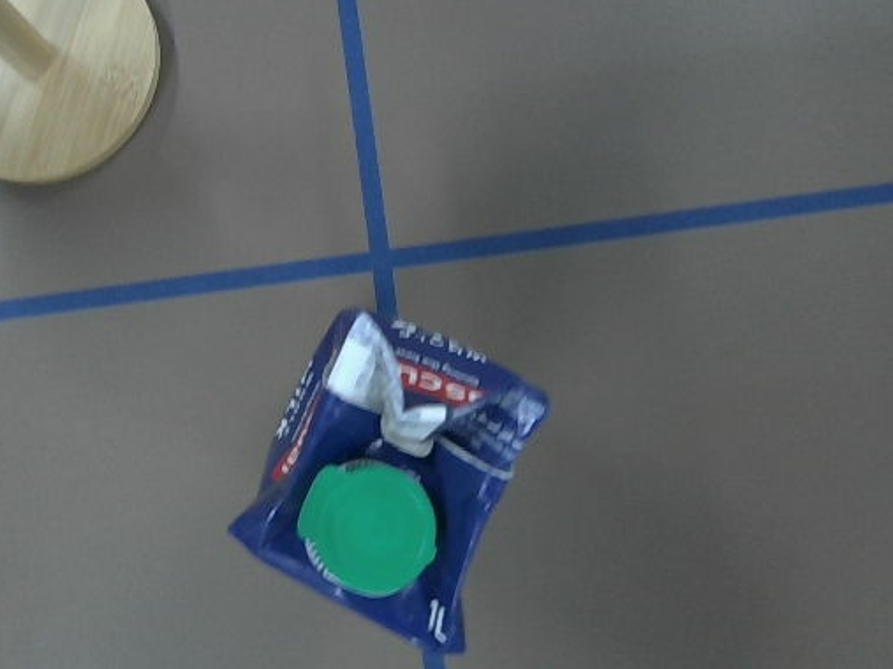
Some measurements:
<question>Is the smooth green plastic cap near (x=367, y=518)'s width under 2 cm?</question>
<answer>no</answer>
